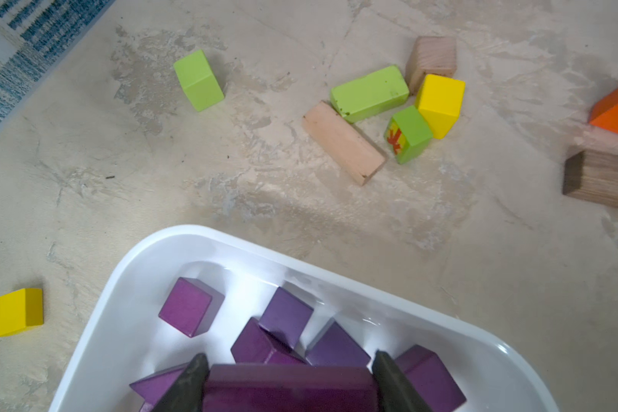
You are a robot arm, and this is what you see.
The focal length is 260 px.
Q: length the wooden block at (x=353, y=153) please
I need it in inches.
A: ~3.0 inches.
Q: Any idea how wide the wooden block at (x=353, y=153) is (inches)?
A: ~1.1 inches.
